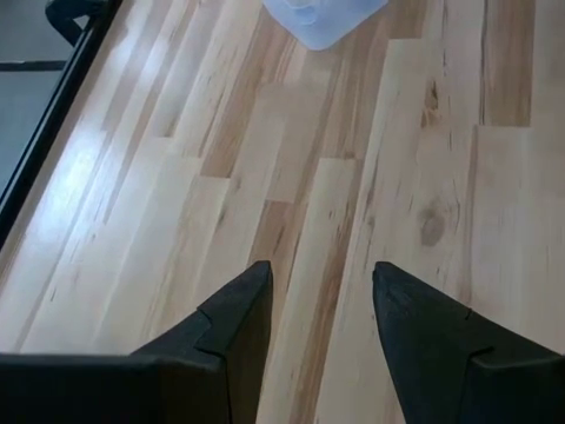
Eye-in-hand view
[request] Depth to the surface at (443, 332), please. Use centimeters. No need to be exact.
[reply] 7
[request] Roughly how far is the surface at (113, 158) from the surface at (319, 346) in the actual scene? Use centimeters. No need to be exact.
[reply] 33
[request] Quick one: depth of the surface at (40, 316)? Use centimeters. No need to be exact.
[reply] 40
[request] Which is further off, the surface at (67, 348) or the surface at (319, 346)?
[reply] surface at (67, 348)
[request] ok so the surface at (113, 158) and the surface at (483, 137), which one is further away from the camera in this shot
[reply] surface at (113, 158)
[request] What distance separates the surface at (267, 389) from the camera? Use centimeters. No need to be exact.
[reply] 30
